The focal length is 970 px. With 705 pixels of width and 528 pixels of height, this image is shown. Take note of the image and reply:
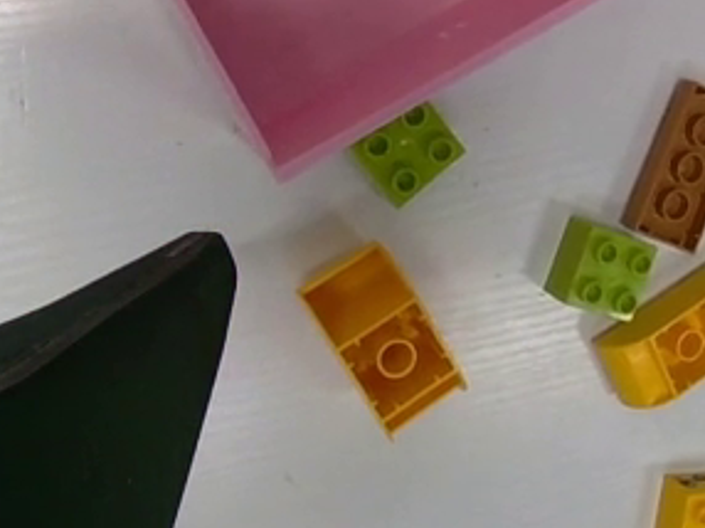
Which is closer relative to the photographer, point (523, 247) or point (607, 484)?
point (523, 247)

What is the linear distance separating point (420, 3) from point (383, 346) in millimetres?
117

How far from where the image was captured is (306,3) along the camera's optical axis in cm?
32.1

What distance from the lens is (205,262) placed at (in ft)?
0.476

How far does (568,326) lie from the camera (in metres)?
0.382

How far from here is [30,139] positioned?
0.314 meters

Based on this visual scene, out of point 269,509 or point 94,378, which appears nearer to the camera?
point 94,378

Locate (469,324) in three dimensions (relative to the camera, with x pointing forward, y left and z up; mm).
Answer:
(370, -45, -23)

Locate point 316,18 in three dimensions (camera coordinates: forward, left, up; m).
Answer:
(0.323, 0.012, 0.082)

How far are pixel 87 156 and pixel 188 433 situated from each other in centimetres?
19.5

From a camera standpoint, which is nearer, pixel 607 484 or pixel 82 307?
pixel 82 307

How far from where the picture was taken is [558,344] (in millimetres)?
383

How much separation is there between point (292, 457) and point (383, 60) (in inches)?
5.80

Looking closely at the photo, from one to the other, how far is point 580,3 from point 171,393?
0.605 ft

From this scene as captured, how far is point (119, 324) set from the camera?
121 millimetres

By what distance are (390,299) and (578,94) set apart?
0.111m

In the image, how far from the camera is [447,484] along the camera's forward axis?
0.385 metres

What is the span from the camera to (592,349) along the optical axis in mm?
388

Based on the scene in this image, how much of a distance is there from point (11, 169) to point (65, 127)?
0.79 inches

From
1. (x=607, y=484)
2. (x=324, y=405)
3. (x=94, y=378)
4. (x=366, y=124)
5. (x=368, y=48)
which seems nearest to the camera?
(x=94, y=378)

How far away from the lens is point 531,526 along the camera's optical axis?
0.402m

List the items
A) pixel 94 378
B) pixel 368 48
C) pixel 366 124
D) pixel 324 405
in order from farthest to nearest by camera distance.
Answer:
pixel 324 405
pixel 368 48
pixel 366 124
pixel 94 378

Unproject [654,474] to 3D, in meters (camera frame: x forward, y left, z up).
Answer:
(0.412, -0.130, -0.091)
